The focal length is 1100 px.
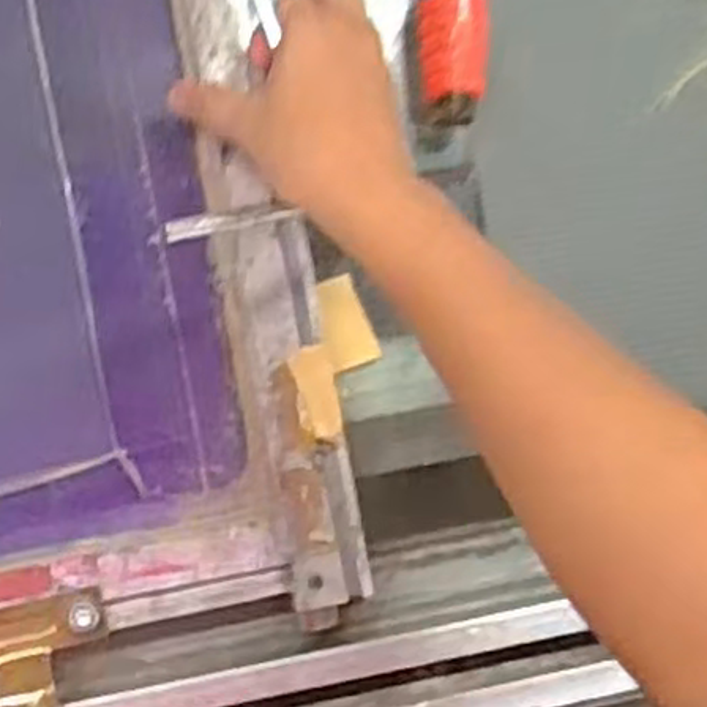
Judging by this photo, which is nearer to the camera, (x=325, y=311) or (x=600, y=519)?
(x=600, y=519)

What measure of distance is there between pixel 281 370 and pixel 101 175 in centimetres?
13.7

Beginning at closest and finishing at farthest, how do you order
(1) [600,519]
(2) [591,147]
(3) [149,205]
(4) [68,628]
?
(1) [600,519], (4) [68,628], (3) [149,205], (2) [591,147]

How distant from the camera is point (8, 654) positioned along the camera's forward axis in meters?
0.499

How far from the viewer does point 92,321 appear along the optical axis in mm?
549

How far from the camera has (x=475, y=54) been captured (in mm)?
579

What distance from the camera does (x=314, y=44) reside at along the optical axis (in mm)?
481

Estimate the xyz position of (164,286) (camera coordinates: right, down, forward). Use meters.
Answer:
(-0.097, -0.034, 0.558)

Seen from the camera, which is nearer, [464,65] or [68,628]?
[68,628]

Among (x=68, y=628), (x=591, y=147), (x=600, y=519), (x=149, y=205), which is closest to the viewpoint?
(x=600, y=519)

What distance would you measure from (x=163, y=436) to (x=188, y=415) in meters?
0.017

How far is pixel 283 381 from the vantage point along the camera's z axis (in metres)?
0.546

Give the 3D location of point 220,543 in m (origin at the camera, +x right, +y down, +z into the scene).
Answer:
(-0.065, 0.092, 0.530)

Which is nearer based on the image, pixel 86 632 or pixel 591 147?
pixel 86 632

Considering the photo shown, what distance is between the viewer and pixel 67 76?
21.68 inches

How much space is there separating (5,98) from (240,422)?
8.09 inches

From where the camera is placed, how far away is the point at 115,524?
0.540m

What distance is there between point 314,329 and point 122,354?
0.325 ft

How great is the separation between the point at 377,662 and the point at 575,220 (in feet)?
0.875

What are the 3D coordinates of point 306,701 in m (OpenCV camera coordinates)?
(-0.024, 0.174, 0.553)

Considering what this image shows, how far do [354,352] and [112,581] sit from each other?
0.545 feet

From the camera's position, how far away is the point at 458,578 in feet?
1.889

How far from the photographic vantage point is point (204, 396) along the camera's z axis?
561 mm
